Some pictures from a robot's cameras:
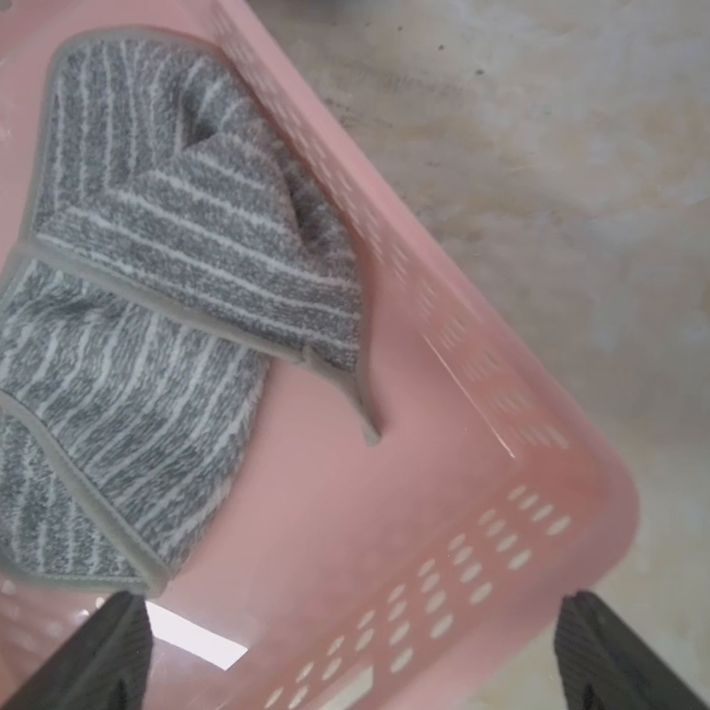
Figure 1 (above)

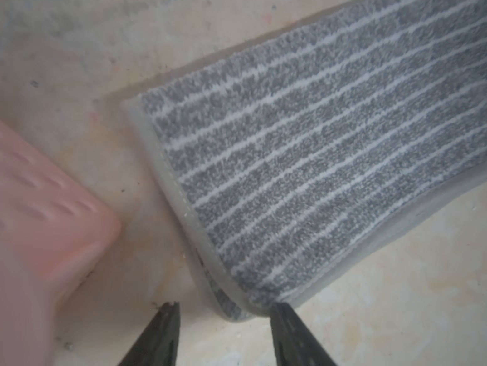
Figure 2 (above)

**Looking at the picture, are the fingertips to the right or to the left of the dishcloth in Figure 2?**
left

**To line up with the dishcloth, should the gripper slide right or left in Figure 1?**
left

